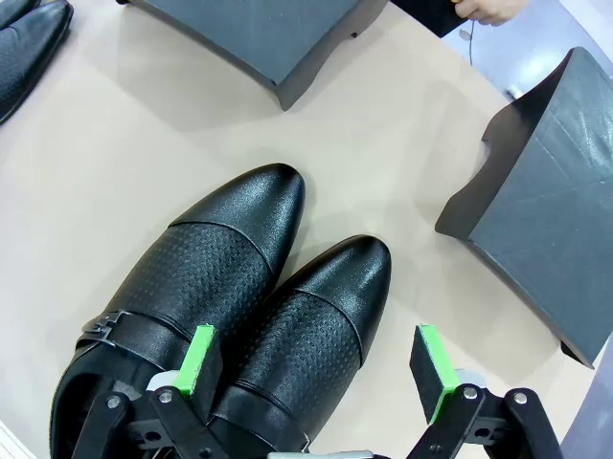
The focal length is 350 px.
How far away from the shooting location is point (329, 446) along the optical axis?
24.7 centimetres

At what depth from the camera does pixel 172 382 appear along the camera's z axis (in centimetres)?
9.9

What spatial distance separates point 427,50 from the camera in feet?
1.037

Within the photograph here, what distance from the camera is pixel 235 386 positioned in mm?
168

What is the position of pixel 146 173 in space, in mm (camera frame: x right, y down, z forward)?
(-128, -50, 253)

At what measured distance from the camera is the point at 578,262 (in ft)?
0.753

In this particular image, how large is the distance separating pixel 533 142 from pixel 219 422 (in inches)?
11.07

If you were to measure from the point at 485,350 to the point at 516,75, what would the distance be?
1.593 m

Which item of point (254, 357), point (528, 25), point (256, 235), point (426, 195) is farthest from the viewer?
point (528, 25)

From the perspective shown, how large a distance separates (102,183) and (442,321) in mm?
307

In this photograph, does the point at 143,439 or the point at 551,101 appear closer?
the point at 143,439

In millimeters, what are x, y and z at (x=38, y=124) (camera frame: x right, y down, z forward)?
(-249, -104, 240)

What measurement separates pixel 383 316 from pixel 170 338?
0.168 metres

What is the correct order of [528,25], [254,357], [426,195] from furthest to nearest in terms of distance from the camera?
[528,25] > [426,195] > [254,357]

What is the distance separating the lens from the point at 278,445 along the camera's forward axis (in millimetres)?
156

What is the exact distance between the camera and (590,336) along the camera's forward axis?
0.770 feet

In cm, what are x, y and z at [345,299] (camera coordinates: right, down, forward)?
(2.4, 4.0, 21.7)

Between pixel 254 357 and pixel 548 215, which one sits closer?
pixel 254 357

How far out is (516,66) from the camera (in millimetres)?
1326

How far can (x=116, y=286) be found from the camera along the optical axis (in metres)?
0.238

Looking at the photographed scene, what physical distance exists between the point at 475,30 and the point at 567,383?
1626mm

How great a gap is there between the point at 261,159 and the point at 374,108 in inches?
4.47

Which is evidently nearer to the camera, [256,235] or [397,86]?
[256,235]
